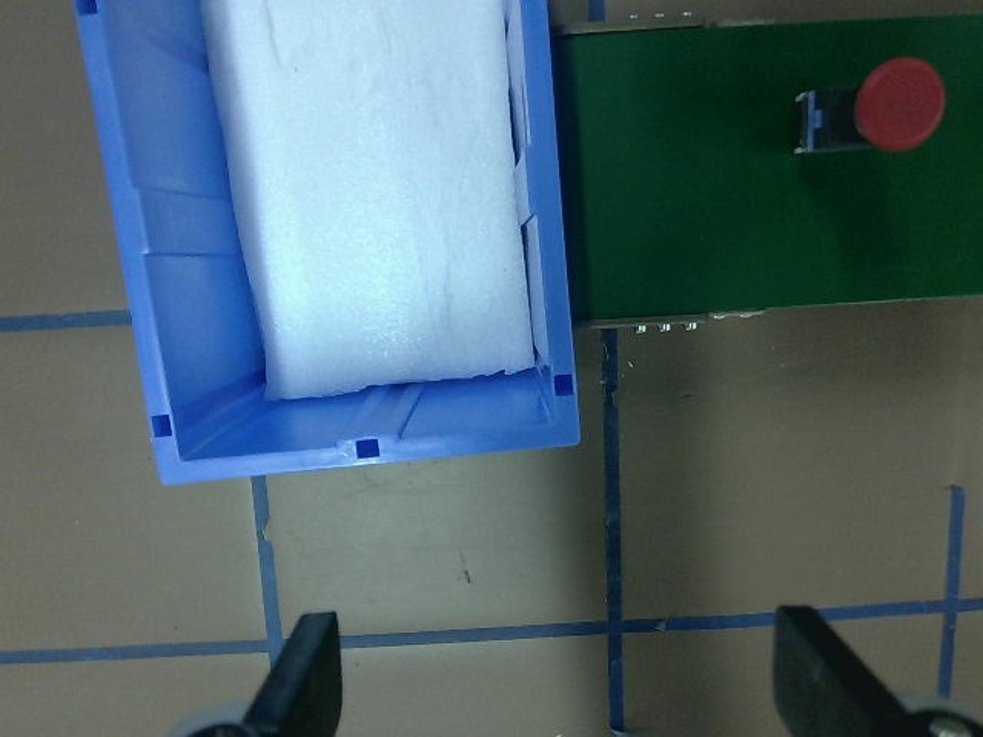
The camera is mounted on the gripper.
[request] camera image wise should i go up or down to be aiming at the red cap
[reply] Up.
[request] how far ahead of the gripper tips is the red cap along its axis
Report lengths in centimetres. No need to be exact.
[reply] 18 centimetres.
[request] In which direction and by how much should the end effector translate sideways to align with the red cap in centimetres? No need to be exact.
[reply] 17 centimetres to the right.
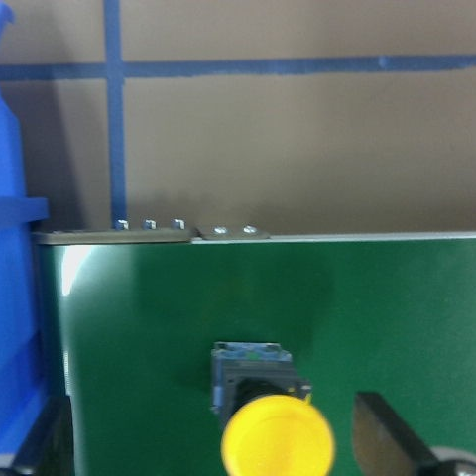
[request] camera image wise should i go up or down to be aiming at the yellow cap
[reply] Down.
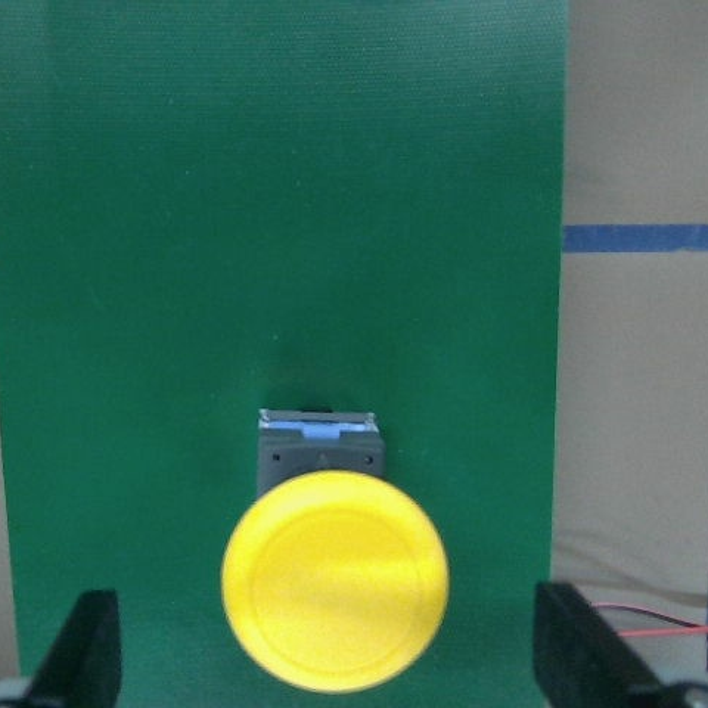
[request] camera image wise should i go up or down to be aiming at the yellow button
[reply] Up.
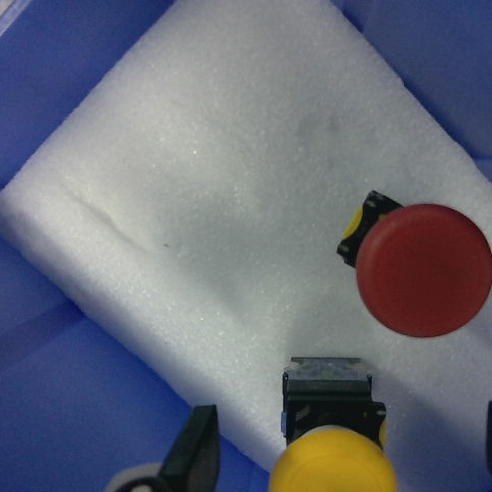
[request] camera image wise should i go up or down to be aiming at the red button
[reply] Up.
